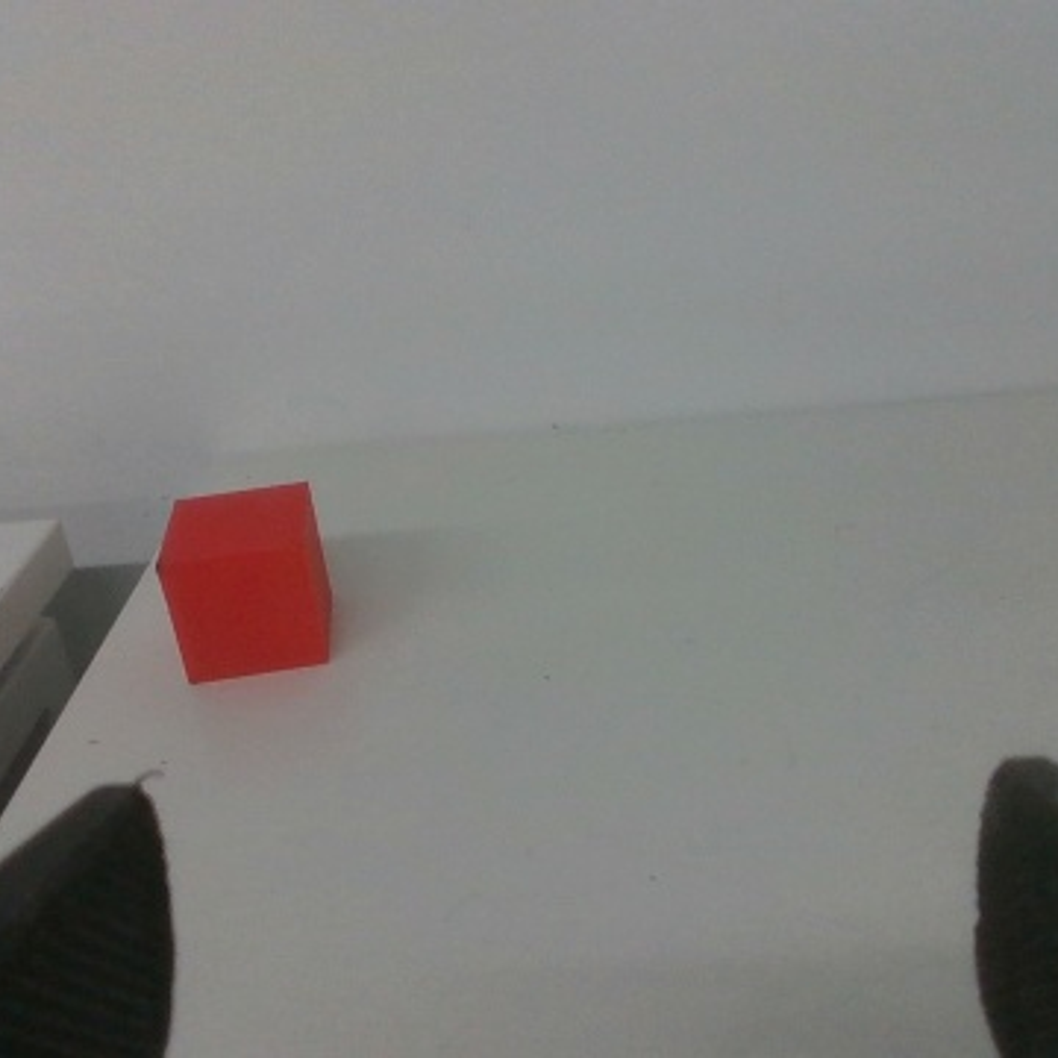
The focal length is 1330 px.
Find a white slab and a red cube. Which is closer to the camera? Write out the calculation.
White slab: at (565, 833), depth ≈ 39.2 cm
Red cube: at (239, 562), depth ≈ 46.0 cm
Comparison: 39.2 < 46.0
Answer: white slab
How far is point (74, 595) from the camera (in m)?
0.645
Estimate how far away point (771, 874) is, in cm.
36.8
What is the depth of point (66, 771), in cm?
44.8
